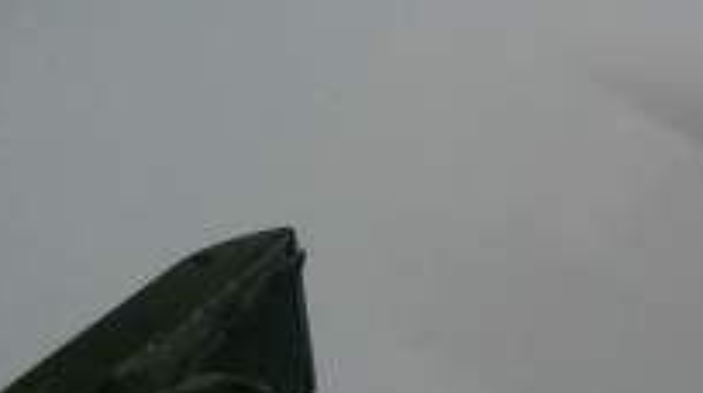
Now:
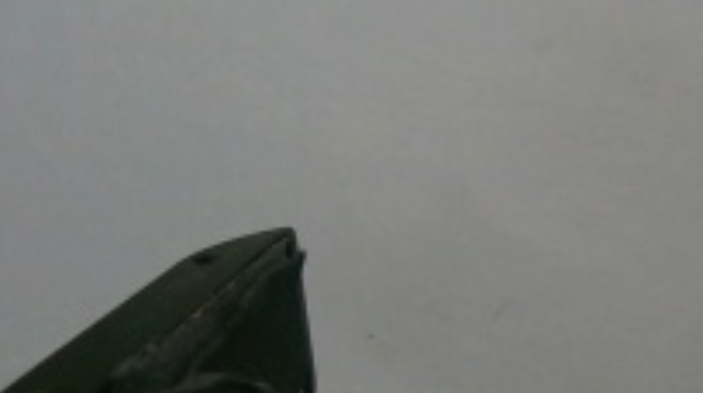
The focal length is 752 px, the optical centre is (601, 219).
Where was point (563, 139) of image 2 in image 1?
out of view
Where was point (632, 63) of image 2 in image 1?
[515, 346]
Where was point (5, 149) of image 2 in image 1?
out of view
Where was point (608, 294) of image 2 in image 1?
out of view
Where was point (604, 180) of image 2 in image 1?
out of view
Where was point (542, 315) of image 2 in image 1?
out of view
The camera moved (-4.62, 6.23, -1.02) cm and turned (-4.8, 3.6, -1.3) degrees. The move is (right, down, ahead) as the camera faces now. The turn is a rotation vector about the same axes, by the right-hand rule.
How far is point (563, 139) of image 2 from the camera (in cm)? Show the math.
In image 1: out of view, so can't triangulate
Estimated depth ~ 20.6 cm
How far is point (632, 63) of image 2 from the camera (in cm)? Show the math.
In image 1: (515, 346)
Lens distortion: small
Without the rotation = (515, 346) rotated by (4.8, -3.6, 1.3) degrees = (466, 280)
Disparity in y = 280 - 63 = 217 px
Pixels from centre = 280 - 219 = 61 px
Depth = (focal length * move down - pixels from centre * move ahead) / disparity = (752 * 6.23 - 61 * (-1.02)) / 217 = (4684.96 - (-62.22)) / 217 = 4747.18 / 217 = 21.9 cm
